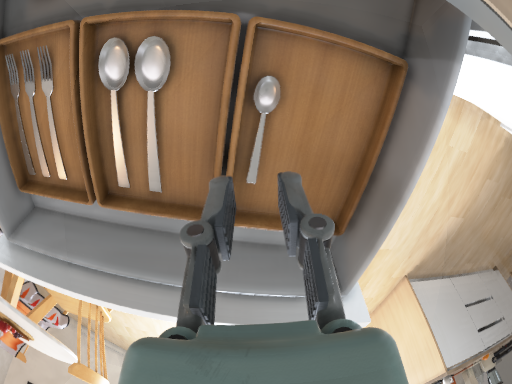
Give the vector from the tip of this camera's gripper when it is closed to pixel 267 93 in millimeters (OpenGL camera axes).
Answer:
(12, 109, -103)

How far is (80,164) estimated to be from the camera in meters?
0.28

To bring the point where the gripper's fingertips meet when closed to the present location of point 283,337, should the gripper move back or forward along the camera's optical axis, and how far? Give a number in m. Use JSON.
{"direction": "back", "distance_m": 0.083}

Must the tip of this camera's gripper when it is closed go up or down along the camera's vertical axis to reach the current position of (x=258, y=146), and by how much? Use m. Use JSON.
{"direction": "up", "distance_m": 0.058}

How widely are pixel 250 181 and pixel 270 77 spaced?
0.409ft

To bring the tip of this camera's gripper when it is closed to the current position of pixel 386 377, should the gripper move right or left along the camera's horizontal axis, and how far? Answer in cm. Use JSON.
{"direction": "right", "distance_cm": 2.8}

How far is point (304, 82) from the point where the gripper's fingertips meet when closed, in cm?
16.3

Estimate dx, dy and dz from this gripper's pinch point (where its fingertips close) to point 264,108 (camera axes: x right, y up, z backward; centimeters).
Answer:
(0.8, 9.4, -10.9)

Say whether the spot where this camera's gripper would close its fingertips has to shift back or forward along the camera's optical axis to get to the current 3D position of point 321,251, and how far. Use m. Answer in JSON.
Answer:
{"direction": "back", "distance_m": 0.047}

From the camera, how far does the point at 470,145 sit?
102.5 cm

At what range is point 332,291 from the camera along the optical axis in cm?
7.4

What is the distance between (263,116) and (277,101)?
2.2cm

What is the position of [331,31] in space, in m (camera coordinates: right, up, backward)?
(0.078, 0.165, -0.207)

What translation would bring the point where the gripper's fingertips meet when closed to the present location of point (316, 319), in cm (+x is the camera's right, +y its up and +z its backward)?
(2.1, -3.7, 6.1)

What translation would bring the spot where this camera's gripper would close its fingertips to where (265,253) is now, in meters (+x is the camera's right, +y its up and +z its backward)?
(0.014, -0.082, -0.215)

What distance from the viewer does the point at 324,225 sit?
0.324 ft

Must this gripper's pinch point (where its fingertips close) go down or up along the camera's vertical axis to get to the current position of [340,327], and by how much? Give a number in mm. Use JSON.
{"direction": "down", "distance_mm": 31}

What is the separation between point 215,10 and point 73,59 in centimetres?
15.9

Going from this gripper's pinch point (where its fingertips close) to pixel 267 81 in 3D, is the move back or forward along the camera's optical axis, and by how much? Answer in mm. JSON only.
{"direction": "forward", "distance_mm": 93}

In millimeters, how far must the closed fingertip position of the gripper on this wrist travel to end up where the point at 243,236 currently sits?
230
